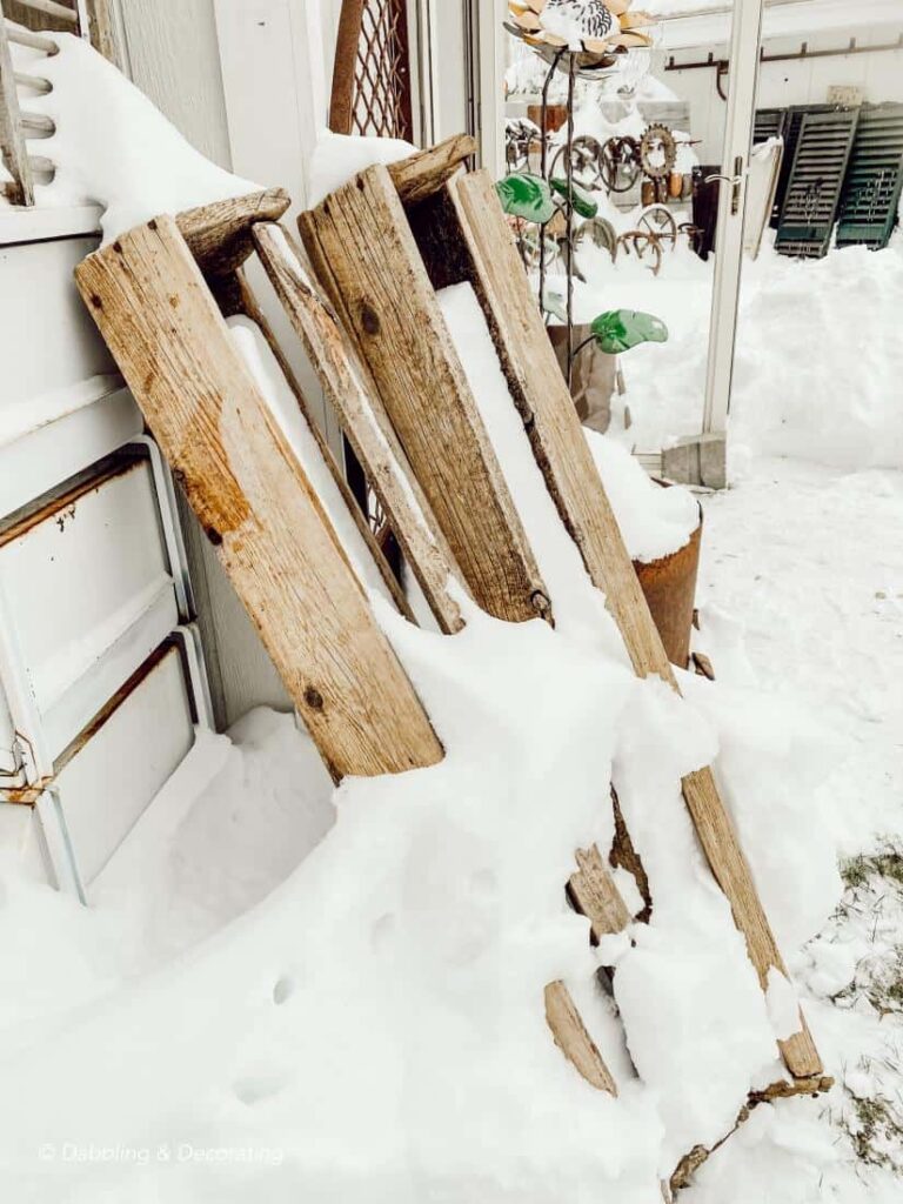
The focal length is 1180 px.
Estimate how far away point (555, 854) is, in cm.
144.1
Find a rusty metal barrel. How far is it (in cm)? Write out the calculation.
Position in the image: (673, 595)
Opposite edges: (671, 663), (701, 509)
Size in the image = sqrt((701 - 671)^2 + (663 - 509)^2) = 157 px
Physical size ≈ 28.3 cm
Depth = focal length * physical size / size in the image = 1180 * 28.3 / 157 = 212.7 cm
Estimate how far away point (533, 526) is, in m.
1.677
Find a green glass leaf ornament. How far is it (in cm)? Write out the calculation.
Position in the image: (628, 330)
Opposite edges: (593, 332), (667, 328)
Size in the image = sqrt((667 - 593)^2 + (332 - 328)^2) = 74 px
Physical size ≈ 17.0 cm
Depth = focal length * physical size / size in the image = 1180 * 17.0 / 74 = 271.1 cm
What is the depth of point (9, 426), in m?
1.369
